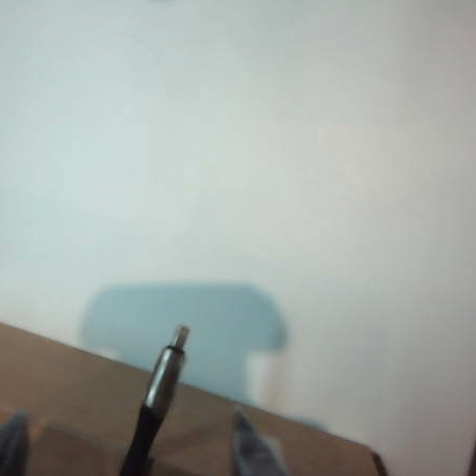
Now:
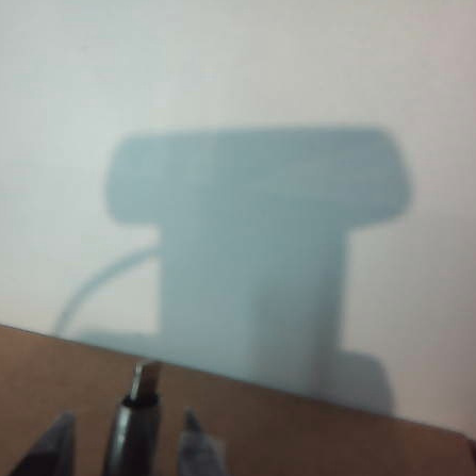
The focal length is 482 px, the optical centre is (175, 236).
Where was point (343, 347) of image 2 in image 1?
[289, 374]
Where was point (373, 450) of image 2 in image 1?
[304, 443]
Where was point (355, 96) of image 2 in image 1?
[315, 206]
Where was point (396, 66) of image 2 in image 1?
[341, 193]
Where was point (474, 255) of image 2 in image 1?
[378, 317]
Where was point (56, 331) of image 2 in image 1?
[73, 342]
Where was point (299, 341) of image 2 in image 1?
[260, 367]
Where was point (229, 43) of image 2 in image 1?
[242, 160]
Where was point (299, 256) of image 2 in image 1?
[268, 304]
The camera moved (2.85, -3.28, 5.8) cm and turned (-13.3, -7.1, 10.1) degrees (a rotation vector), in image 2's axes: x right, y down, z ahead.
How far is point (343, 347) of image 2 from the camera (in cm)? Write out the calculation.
Same point in image 1: (289, 374)
Lens distortion: small
Without the rotation = (289, 374) rotated by (13.3, 7.1, -10.1) degrees = (362, 235)
Disparity in y = 235 - 347 = -112 px
Pixels from centre = 235 - 236 = -1 px
Depth = (focal length * move down - pixels from centre * move ahead) / disparity = (482 * (-3.28) - (-1) * 5.8) / (-112) = (-1580.96 - (-5.8)) / (-112) = -1575.16 / (-112) = 14.1 cm
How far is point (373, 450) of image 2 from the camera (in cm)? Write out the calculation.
Same point in image 1: (304, 443)
Lens distortion: small
Without the rotation = (304, 443) rotated by (13.3, 7.1, -10.1) degrees = (384, 297)
Disparity in y = 297 - 450 = -153 px
Pixels from centre = 297 - 236 = 61 px
Depth = (focal length * move down - pixels from centre * move ahead) / disparity = (482 * (-3.28) - 61 * 5.8) / (-153) = (-1580.96 - 353.8) / (-153) = -1934.76 / (-153) = 12.6 cm
